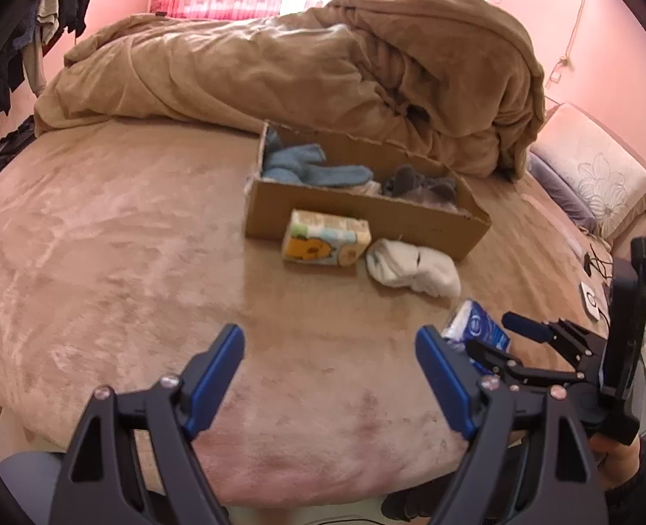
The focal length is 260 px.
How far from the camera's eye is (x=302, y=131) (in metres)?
0.268

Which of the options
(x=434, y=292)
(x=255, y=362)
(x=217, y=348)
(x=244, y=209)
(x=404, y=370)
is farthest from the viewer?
(x=244, y=209)

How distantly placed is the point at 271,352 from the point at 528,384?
0.183 metres

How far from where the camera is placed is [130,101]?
31.4 cm

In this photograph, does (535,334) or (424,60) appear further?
(424,60)

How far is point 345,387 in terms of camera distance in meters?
0.172

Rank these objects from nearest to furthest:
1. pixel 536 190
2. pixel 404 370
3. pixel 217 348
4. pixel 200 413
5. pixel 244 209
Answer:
pixel 200 413 → pixel 217 348 → pixel 404 370 → pixel 244 209 → pixel 536 190

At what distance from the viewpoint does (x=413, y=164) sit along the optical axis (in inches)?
12.29

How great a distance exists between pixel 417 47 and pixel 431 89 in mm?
91

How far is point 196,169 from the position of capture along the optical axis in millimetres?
284

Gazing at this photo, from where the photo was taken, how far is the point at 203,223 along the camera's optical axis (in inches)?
8.88

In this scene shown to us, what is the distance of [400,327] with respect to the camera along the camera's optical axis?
0.697ft

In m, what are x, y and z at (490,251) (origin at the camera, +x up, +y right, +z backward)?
(0.016, 0.244, -0.327)

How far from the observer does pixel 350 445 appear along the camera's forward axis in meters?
0.148

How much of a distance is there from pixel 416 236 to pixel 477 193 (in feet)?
1.138

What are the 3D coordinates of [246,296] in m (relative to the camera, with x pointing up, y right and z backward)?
(-0.026, -0.059, -0.193)

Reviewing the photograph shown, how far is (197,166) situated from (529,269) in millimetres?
517

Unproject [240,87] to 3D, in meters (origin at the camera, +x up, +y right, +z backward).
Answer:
(0.270, -0.128, -0.324)

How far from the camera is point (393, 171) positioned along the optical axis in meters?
0.317

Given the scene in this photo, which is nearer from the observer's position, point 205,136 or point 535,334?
point 535,334

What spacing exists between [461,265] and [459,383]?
255mm

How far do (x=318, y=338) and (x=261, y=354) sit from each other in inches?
1.72

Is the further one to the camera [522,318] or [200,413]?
[522,318]
